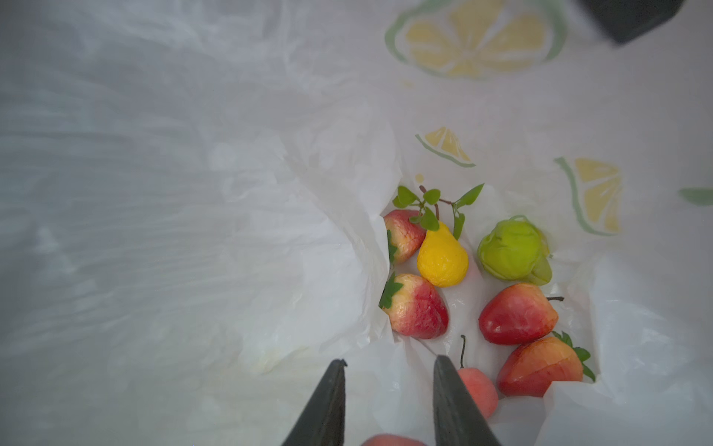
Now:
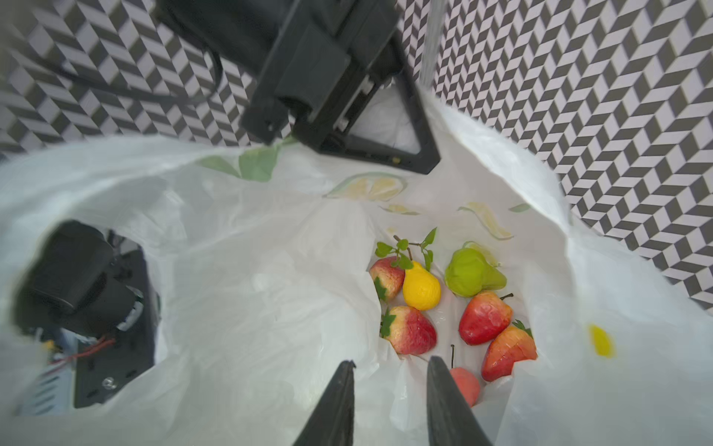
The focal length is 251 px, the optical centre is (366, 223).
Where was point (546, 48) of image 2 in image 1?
out of view
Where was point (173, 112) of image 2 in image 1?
out of view
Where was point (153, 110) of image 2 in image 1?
out of view
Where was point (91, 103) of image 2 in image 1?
out of view
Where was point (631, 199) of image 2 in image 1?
out of view
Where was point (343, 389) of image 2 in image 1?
on the gripper
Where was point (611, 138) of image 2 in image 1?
out of view
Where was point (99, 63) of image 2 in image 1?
out of view
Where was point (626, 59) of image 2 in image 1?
out of view
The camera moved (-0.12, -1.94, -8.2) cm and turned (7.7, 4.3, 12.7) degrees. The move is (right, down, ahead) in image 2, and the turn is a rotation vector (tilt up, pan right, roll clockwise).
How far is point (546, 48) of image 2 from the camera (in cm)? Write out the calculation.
Same point in image 1: out of view, so can't triangulate
Estimated depth ~ 45.1 cm
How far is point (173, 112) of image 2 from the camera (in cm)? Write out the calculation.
Same point in image 1: out of view, so can't triangulate
Estimated depth ~ 47.1 cm
